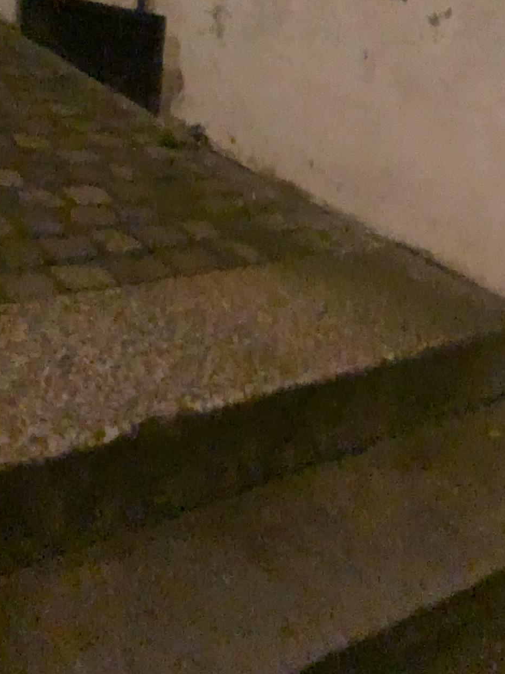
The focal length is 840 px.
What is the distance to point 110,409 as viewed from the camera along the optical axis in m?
1.07

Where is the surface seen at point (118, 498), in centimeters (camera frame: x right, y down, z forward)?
(-17, 21, 109)

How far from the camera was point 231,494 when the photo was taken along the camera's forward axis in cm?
121

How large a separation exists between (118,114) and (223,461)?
131 centimetres

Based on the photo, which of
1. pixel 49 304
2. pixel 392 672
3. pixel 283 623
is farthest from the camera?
pixel 49 304

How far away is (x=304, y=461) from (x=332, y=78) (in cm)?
89

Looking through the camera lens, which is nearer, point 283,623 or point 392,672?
point 283,623

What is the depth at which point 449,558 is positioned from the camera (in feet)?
3.81

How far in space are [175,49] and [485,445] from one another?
1339 millimetres

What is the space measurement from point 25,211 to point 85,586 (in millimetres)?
791

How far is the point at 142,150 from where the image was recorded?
6.54 ft

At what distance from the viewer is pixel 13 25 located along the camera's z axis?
2.81 metres

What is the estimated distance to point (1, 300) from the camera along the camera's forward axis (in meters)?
1.27

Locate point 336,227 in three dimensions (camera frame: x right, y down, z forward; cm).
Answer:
(18, -23, 177)

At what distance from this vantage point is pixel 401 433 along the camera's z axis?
141cm

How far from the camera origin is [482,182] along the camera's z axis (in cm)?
155

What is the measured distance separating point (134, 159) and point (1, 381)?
3.17 feet

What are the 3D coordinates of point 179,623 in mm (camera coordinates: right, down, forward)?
(-85, 332, 990)

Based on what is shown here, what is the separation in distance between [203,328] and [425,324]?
39 centimetres

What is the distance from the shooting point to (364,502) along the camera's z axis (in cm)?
125

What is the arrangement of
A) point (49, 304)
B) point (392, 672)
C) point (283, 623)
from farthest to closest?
point (49, 304) > point (392, 672) > point (283, 623)

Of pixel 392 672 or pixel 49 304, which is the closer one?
pixel 392 672
